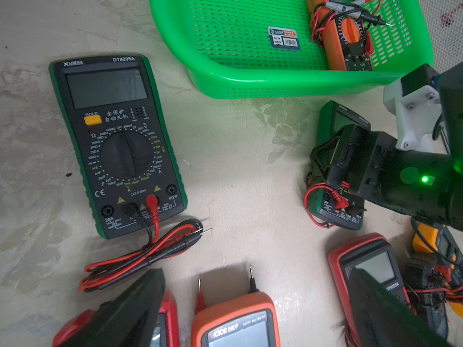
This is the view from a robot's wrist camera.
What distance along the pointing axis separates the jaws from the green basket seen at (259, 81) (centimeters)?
12.2 centimeters
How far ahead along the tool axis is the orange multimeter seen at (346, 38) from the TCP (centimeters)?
29.5 centimeters
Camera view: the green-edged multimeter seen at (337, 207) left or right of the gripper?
right
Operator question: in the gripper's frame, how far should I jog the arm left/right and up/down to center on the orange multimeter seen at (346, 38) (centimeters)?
14.1 centimeters right and 12.1 centimeters up
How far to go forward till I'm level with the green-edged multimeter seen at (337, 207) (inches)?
5.1 inches
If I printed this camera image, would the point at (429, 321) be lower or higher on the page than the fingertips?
lower
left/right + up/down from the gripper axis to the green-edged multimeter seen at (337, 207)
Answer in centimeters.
9.8 centimeters right and 6.0 centimeters down
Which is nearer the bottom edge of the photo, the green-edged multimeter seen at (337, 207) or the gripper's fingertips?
the gripper's fingertips
